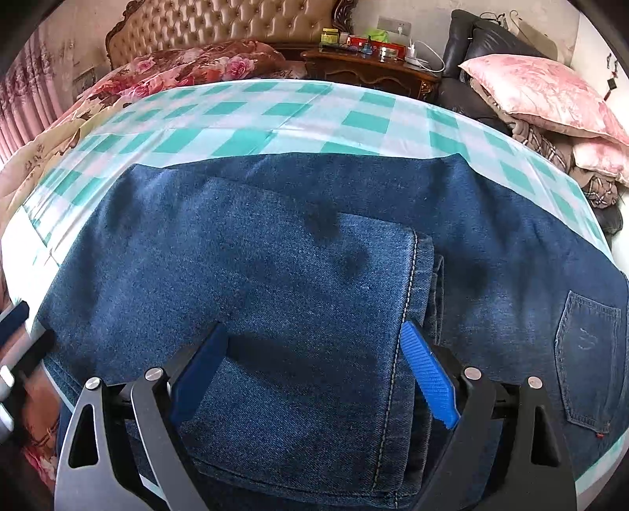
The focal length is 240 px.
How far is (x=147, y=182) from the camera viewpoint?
0.180m

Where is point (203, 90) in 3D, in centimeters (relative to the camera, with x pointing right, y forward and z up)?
(-25.9, 40.9, 39.0)

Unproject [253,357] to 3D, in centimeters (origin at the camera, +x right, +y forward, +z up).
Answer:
(-3.1, 11.0, -4.7)

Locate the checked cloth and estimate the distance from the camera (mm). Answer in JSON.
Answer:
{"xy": [244, 114], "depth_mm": 294}

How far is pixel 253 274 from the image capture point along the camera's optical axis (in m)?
0.137

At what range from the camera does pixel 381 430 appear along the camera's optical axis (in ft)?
0.300

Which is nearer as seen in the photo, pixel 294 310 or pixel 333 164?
pixel 294 310

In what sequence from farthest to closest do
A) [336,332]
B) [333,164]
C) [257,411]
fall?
[333,164], [336,332], [257,411]

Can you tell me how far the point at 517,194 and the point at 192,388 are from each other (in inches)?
11.50

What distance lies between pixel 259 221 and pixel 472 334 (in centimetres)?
15.2

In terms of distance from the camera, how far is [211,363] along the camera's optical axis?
0.091 metres

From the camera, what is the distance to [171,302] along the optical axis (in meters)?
0.128

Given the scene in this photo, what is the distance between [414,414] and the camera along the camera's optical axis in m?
0.097

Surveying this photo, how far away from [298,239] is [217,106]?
1.135 ft

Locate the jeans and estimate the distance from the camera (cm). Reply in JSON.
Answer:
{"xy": [275, 256], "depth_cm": 14.1}

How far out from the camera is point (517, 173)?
9.87 inches

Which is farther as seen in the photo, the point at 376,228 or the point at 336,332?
the point at 376,228

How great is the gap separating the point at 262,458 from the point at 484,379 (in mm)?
100

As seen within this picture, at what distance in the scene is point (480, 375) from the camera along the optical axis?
0.214 ft
